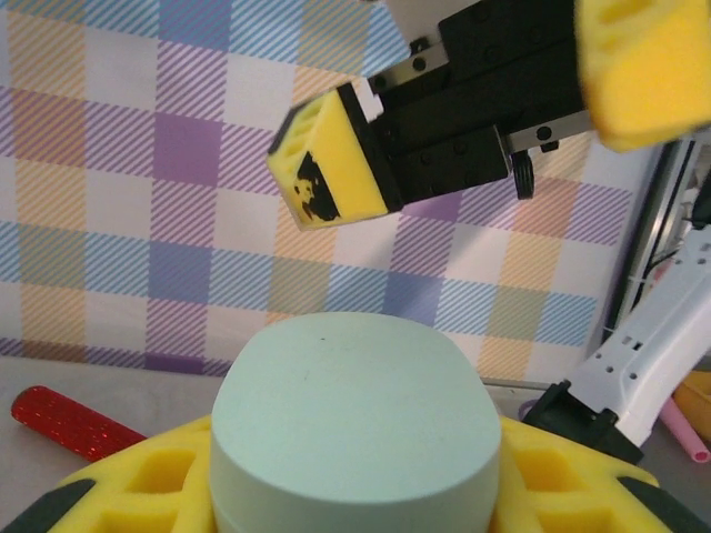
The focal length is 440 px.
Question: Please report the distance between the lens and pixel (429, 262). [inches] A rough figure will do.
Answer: 26

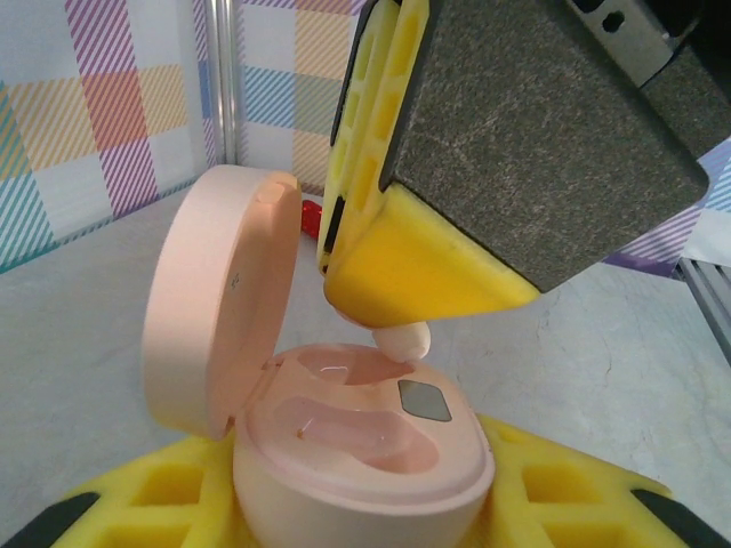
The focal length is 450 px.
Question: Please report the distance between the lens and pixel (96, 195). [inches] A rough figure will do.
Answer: 22

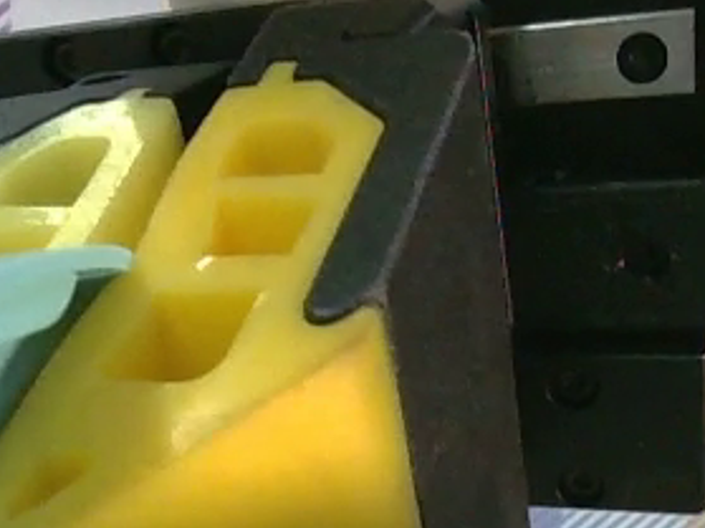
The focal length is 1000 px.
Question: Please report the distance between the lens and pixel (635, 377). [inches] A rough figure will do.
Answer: 5

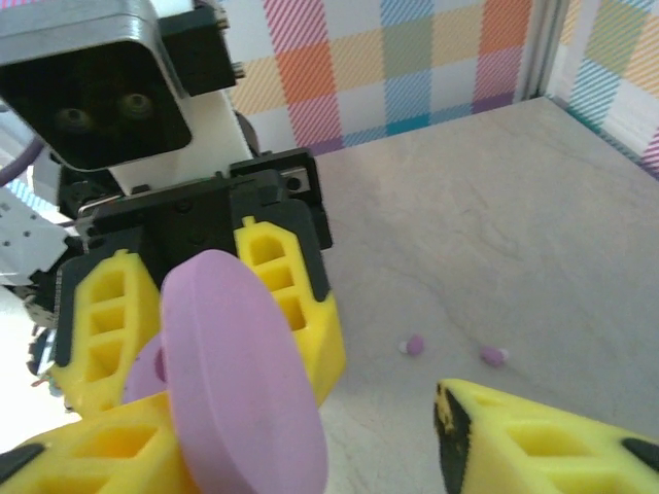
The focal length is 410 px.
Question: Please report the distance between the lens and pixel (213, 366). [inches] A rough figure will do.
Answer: 3

